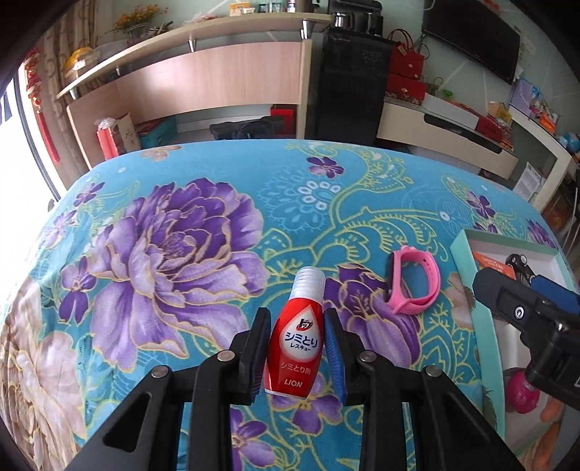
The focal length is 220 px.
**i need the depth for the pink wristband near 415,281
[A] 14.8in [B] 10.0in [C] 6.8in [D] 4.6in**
[C]

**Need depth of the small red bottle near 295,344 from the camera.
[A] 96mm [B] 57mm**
[A]

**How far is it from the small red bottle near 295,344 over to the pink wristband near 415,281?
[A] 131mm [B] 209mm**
[A]

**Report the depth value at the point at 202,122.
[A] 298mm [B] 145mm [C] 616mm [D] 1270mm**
[D]

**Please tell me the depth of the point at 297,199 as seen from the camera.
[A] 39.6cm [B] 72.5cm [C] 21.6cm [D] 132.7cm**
[C]

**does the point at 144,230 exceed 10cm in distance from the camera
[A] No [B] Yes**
[B]

